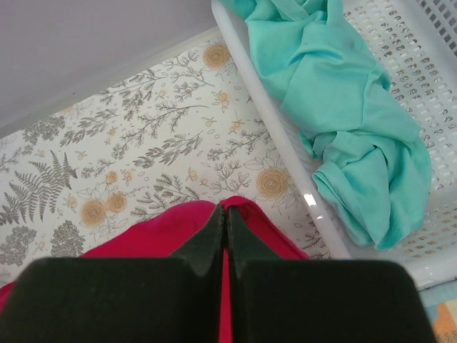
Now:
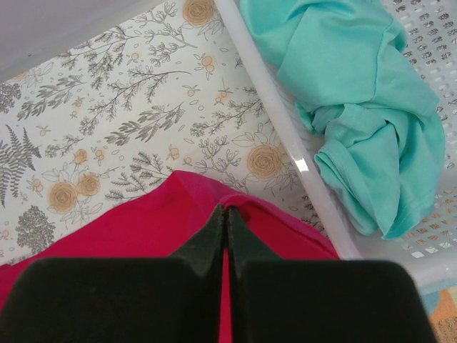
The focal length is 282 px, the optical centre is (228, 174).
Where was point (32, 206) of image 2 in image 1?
[66, 221]
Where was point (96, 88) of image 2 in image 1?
[127, 119]
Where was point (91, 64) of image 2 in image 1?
[124, 100]
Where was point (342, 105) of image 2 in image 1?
[335, 132]
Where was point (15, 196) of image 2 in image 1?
[52, 212]
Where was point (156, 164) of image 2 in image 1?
[176, 185]
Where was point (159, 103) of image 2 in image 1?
[181, 132]
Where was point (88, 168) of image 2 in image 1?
[117, 187]
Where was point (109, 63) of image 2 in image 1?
[140, 99]
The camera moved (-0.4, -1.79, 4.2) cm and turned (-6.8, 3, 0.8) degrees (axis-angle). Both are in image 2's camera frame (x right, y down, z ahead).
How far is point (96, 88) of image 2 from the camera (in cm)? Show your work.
Same point in image 1: (127, 119)
Lens distortion: small
With the camera's turn undone = (127, 119) rotated by (6.8, -3, -0.8) degrees = (105, 83)
Shift in x = 105 - 96 = 9 px, too small to triangulate
Depth ~ 35.8 cm
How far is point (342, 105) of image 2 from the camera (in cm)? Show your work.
Same point in image 1: (335, 132)
Lens distortion: small
With the camera's turn undone = (335, 132) rotated by (6.8, -3, -0.8) degrees = (320, 97)
Shift in x = 320 - 342 = -22 px
Pixels from centre = 320 - 228 = 92 px
Depth = (focal length * move right - pixels from centre * move ahead) / shift = (282 * (-0.4) - 92 * 4.2) / (-22) = (-112.8 - 386.4) / (-22) = -499.2 / (-22) = 22.7 cm
